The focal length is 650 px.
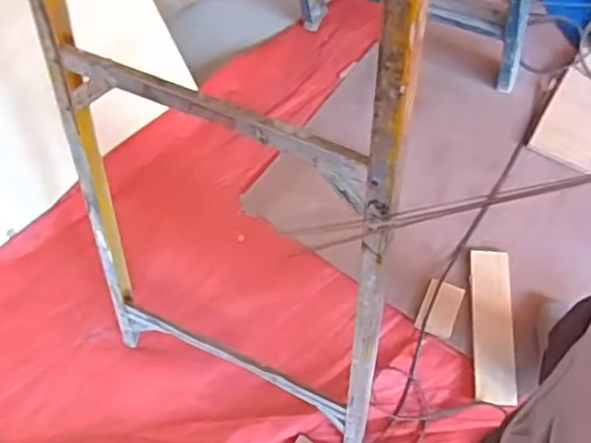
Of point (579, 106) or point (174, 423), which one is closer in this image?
point (174, 423)

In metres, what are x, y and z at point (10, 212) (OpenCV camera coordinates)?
(-0.627, -0.019, 1.430)

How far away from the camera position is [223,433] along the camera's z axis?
1.290m

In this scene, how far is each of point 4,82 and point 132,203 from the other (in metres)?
0.367

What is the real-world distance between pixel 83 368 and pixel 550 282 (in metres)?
1.053

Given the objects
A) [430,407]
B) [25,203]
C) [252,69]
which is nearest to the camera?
[430,407]

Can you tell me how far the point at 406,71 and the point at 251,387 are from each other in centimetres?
91.7

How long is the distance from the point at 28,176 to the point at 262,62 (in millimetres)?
658

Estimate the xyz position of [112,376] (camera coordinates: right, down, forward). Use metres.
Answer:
(-0.386, 0.328, 1.362)

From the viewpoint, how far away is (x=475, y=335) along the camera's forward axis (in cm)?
135.3

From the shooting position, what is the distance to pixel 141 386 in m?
1.349

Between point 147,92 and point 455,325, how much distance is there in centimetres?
86.6

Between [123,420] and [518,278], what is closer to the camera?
[123,420]

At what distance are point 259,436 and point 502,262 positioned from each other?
63.8 centimetres

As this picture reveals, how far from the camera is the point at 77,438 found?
1319 mm

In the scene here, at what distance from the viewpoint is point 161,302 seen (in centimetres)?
142.6

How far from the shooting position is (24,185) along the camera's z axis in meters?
1.417

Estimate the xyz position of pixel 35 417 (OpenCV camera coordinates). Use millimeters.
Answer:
(-540, 408, 1335)

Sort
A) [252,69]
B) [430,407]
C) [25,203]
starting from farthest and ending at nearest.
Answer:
1. [252,69]
2. [25,203]
3. [430,407]

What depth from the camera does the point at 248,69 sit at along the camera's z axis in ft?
5.592

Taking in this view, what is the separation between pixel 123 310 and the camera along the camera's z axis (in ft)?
4.192

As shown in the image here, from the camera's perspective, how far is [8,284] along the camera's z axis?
1.419 m

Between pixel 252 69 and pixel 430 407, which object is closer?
pixel 430 407
